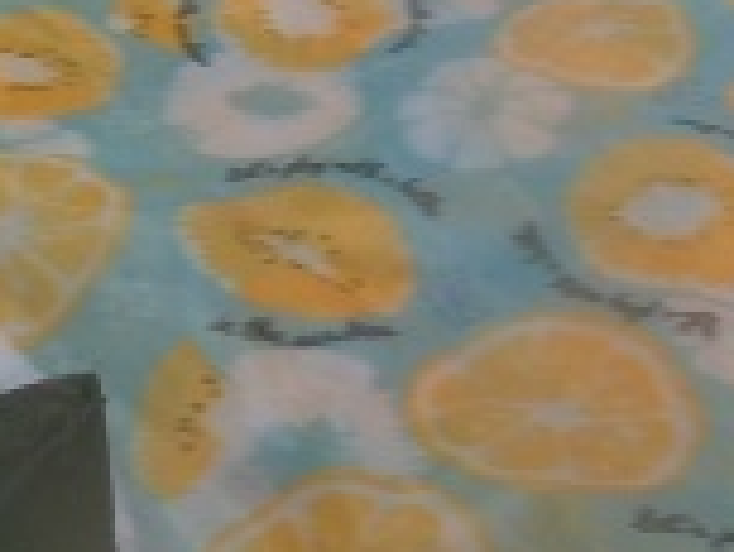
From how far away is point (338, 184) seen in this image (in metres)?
0.239

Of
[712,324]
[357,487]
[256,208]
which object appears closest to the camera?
[357,487]

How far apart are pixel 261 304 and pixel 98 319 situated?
0.104 ft

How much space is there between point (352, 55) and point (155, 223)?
0.086 metres

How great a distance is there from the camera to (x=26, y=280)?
215 millimetres

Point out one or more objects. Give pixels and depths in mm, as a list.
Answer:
- bag [534, 256]: 217 mm

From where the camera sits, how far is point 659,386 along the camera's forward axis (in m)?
0.187

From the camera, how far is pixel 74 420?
3.55 inches

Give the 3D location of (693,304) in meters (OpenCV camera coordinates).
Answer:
(0.065, 0.006, 0.202)

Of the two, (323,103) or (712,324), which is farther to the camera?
(323,103)

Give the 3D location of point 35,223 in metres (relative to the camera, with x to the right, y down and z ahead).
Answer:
(-0.066, -0.010, 0.220)

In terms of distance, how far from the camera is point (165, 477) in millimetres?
183

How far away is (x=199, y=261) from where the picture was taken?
21.0 centimetres

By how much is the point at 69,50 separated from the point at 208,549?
0.152m

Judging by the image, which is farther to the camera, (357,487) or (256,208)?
(256,208)

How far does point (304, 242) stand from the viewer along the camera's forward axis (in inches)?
9.00

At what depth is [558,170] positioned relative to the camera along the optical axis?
0.234 meters
